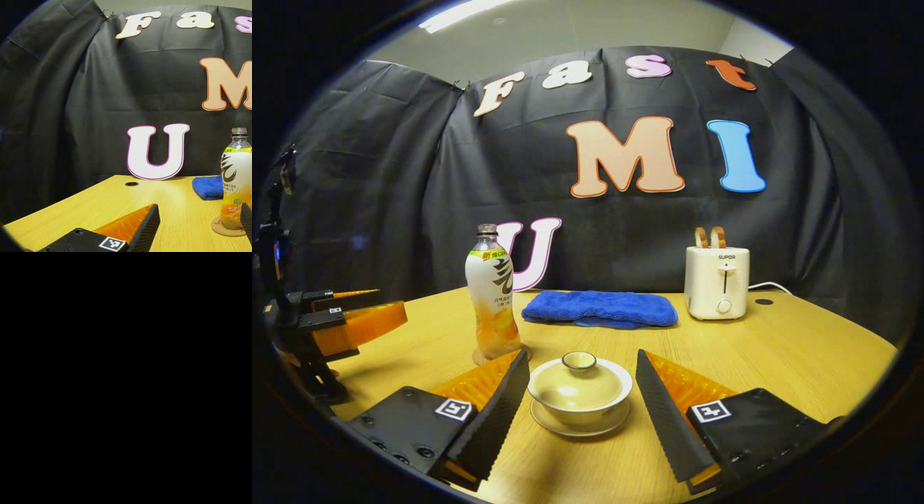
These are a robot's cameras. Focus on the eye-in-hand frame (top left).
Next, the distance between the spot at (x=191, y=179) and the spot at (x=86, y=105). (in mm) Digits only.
679
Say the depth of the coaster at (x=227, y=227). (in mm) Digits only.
179
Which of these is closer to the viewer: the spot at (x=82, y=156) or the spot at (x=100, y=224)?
spot at (x=100, y=224)
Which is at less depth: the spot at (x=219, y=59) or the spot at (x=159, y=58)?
spot at (x=219, y=59)
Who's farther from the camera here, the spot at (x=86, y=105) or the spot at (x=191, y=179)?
spot at (x=86, y=105)
